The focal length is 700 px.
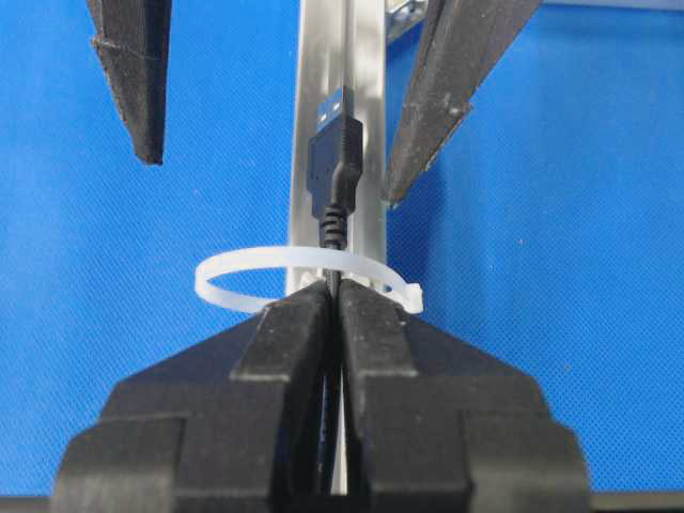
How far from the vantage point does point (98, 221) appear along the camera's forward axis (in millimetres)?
239

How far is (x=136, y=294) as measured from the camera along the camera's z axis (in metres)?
0.229

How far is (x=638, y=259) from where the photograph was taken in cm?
23.7

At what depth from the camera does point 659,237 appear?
0.240 metres

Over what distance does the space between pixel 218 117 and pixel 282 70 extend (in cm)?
3.2

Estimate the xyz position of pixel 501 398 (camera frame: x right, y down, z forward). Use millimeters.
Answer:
(21, 17, 89)

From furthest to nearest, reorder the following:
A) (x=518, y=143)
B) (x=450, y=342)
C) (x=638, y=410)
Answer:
(x=518, y=143), (x=638, y=410), (x=450, y=342)

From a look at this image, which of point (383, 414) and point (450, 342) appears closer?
point (383, 414)

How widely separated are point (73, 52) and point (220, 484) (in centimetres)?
23.6

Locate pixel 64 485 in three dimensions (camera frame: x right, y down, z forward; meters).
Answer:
(-0.031, 0.025, 0.078)

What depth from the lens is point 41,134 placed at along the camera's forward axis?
0.831 ft

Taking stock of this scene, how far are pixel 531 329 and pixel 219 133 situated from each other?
0.426ft

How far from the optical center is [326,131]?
6.44 inches

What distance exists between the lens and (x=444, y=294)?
9.08 inches

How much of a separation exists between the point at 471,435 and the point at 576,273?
0.169 metres

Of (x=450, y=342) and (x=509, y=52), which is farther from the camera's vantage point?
(x=509, y=52)

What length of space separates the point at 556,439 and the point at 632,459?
153 millimetres

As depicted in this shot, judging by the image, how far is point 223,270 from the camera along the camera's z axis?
151mm

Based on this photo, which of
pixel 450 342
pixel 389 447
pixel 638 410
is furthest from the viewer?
pixel 638 410

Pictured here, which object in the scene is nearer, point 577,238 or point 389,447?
point 389,447

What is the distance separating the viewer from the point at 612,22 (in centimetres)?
27.4

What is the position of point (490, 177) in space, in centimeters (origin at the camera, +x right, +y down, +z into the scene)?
(5.4, -3.2, 24.8)

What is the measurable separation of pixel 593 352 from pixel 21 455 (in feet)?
0.593
